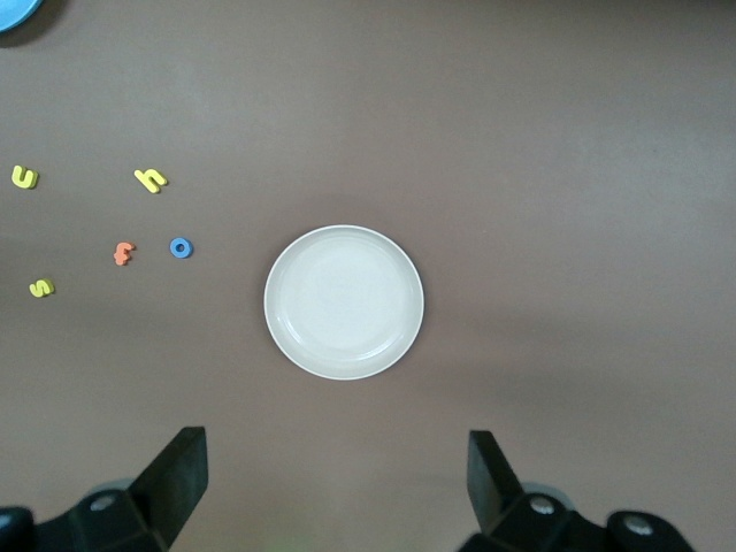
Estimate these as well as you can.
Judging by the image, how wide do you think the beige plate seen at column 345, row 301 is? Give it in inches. Something like 7.9 in.
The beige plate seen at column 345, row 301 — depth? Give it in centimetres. 57.1 cm.
